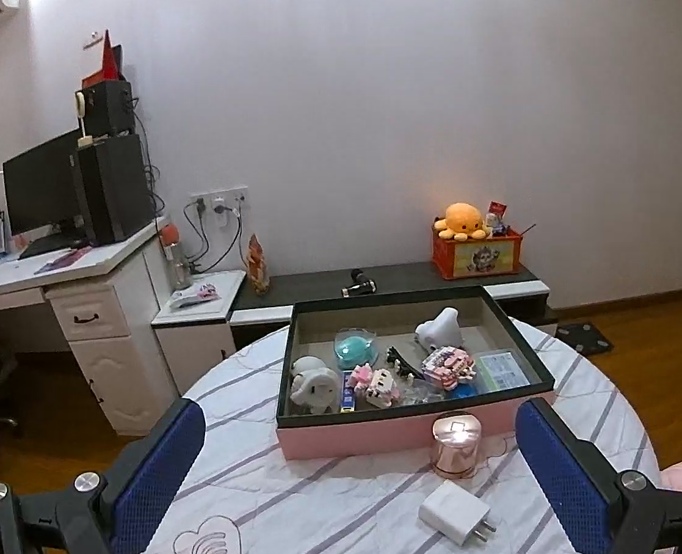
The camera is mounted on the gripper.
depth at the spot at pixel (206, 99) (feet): 4.3
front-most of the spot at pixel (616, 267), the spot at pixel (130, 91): spot at pixel (130, 91)
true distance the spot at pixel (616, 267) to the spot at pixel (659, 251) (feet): 1.3
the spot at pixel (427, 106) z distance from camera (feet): 4.5
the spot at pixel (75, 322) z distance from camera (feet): 3.4
